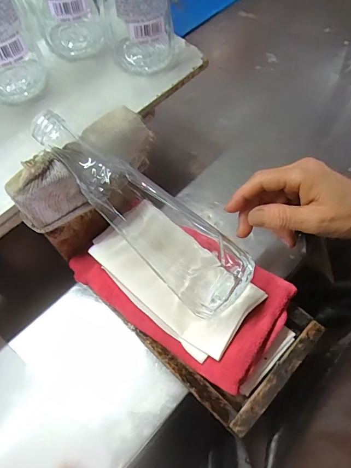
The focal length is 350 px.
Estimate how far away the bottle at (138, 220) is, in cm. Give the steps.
Opposite edges: (46, 111), (236, 300)
Physical span ≈ 22.7 cm
Span in pixels = √((236 − 46)² + (300 − 111)²) = 268 px
Distance from the camera = focal length × physical span / span in pixels = 350 × 22.7 / 268 = 29.6 cm
